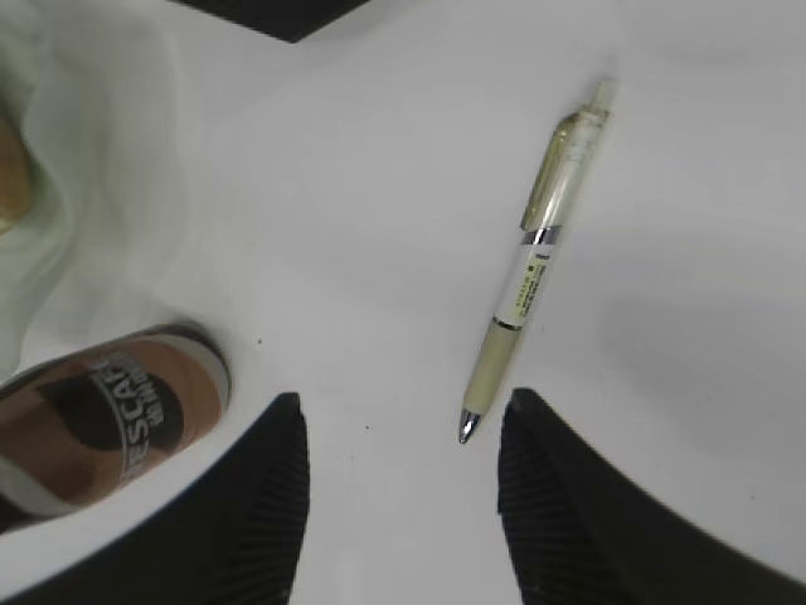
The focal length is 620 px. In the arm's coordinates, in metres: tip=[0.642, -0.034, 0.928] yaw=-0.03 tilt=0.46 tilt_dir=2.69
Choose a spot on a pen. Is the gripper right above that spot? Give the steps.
Pen: pixel (534, 257)
Where the gripper would land: (527, 274)
Error right in the image ≈ 0.002 m
Error up in the image ≈ 0.007 m
Image right, in the arm's axes = (cos(yaw), sin(yaw)) = (cos(-0.03), sin(-0.03)) = (1.000, -0.030)
Image up, in the arm's axes = (-sin(yaw), cos(yaw)) = (0.030, 1.000)
Move = error right * image right + error up * image up = 0.002 * (1.000, -0.030) + 0.007 * (0.030, 1.000) = (0.002, 0.007) m
Target = tip + move = (0.642, -0.034) + (0.002, 0.007) = (0.644, -0.027) m
Distance to move = sqrt(0.002^2 + 0.007^2) = 0.007 m
Lined up (within 0.02 m)? 0.007 < 0.02, so yes
